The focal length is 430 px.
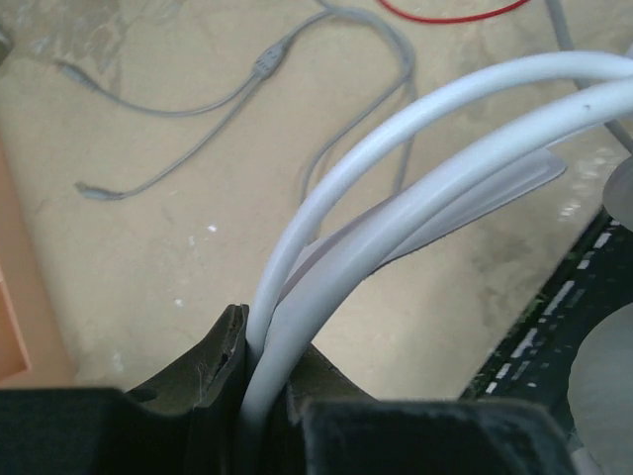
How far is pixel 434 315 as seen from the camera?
1.055 ft

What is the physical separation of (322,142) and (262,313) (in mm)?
244

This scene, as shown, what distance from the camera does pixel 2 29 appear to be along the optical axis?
372 mm

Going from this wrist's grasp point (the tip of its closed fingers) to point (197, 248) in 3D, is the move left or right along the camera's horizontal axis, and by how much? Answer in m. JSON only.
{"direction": "left", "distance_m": 0.082}

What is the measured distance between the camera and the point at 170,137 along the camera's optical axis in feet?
1.15

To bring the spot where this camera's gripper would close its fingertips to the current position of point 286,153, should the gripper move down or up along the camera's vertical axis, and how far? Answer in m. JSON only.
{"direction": "up", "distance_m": 0.092}

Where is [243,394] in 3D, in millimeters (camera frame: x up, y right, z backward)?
(-36, -17, -97)

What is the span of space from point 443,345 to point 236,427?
0.859 ft

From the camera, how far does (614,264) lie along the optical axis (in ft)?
0.96

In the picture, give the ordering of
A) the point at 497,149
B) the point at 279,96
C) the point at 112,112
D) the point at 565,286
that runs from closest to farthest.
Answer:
1. the point at 497,149
2. the point at 565,286
3. the point at 279,96
4. the point at 112,112

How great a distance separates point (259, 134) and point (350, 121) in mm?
72

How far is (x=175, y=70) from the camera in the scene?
1.131 feet

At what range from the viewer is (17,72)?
1.221 ft

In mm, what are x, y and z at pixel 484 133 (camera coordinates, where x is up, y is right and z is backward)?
(73, 117, -307)

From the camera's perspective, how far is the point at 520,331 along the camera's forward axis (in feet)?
1.02

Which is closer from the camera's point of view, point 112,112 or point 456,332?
point 456,332

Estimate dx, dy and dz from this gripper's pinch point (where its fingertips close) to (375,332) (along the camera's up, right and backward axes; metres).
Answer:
(-0.046, 0.063, -0.183)

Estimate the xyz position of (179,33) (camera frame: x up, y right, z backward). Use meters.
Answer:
(0.168, -0.113, -0.342)

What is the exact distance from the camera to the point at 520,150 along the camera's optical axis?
7.5 centimetres

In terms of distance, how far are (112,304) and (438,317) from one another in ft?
0.92

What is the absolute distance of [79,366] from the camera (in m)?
0.38

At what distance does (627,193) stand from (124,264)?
35.5cm

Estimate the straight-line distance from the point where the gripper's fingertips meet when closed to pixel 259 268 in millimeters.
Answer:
198

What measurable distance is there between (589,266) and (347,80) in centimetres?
21.3

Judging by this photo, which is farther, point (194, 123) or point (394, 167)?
point (194, 123)

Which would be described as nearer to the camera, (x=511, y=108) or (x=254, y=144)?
(x=511, y=108)

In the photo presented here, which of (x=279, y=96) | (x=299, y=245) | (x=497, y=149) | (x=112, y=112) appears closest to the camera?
(x=497, y=149)
